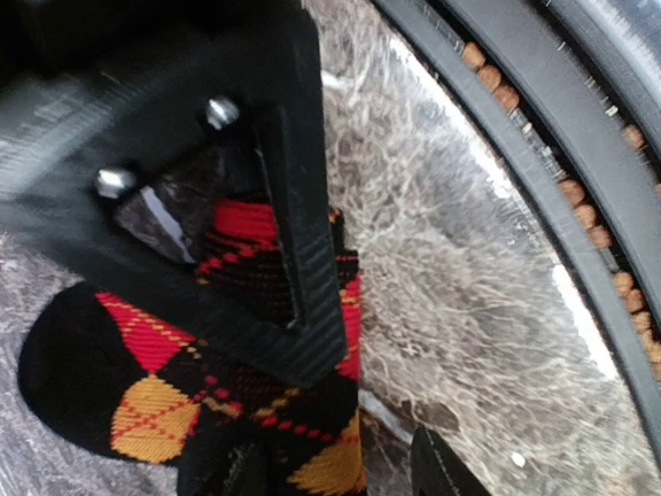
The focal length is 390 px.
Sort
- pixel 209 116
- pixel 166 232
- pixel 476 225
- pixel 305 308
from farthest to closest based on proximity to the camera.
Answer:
1. pixel 166 232
2. pixel 476 225
3. pixel 305 308
4. pixel 209 116

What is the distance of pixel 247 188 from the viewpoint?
3.79 inches

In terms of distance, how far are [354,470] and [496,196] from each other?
8.6 cm

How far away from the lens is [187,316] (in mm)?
70

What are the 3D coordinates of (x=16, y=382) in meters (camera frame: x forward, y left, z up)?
(0.155, 0.167, -0.073)

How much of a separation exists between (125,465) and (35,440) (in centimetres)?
7.4

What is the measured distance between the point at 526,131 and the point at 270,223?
0.080 m

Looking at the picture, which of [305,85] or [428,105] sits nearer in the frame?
[305,85]

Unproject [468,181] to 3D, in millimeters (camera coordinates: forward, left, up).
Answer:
(105, -39, 18)

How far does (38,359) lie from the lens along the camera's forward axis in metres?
0.122

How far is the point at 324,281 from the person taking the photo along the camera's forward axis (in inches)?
3.36

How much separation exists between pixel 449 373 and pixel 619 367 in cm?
5.6

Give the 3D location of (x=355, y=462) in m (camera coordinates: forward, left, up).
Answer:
(0.097, -0.007, -0.059)

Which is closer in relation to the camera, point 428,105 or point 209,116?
point 209,116

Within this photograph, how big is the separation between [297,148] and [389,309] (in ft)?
0.191

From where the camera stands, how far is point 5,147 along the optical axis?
43 millimetres

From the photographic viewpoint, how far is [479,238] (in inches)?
4.14

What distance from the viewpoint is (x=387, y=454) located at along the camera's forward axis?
112 millimetres

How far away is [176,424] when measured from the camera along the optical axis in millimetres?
118

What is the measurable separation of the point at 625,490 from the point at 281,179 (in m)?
0.152

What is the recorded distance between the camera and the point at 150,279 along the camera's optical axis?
2.49 inches

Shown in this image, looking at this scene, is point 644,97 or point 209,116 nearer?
point 209,116

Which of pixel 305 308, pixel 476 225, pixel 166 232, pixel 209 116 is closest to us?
pixel 209 116
